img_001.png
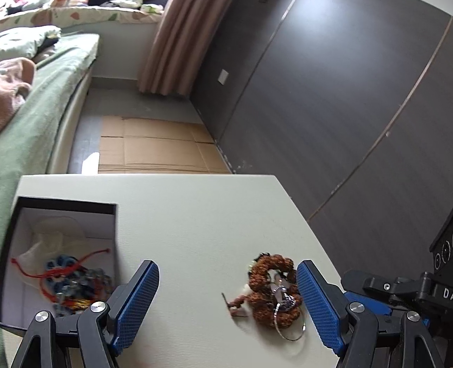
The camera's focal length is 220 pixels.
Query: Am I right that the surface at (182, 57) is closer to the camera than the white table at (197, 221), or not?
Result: No.
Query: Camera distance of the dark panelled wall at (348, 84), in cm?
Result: Somewhere near 59.6 cm.
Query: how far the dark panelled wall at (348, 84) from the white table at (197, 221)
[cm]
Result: About 68.0 cm, straight-line.
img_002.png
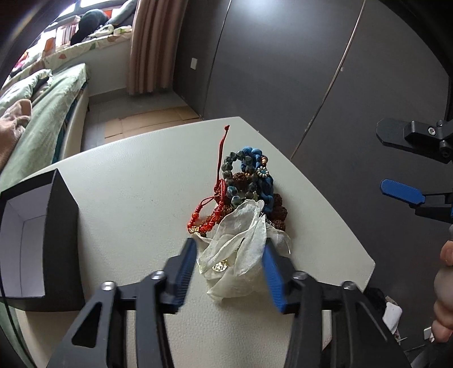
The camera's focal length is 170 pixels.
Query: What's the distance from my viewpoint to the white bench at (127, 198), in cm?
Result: Close to 16.5 cm.
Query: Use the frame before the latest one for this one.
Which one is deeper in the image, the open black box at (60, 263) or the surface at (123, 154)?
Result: The surface at (123, 154), it's more distant.
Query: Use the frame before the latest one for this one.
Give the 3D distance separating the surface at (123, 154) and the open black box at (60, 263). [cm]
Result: Roughly 89.7 cm in a straight line.
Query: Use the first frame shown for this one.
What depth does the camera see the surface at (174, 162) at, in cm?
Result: The surface at (174, 162) sits about 104.4 cm away.
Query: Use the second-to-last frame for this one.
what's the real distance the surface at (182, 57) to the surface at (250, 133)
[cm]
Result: It comes to 83.6 cm.
